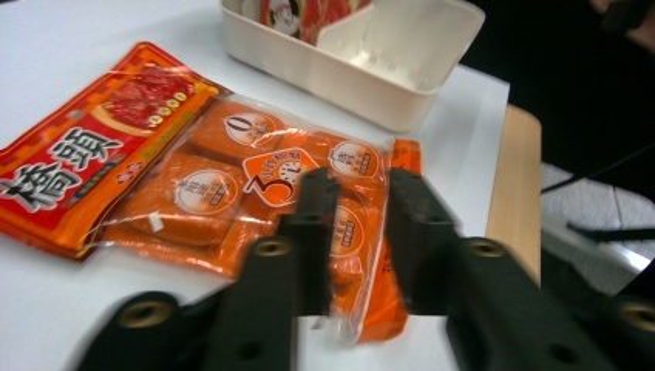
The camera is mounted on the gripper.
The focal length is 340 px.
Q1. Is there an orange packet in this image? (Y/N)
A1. Y

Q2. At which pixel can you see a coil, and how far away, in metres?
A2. I don't see a coil.

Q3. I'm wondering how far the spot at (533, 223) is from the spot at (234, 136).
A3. About 0.272m

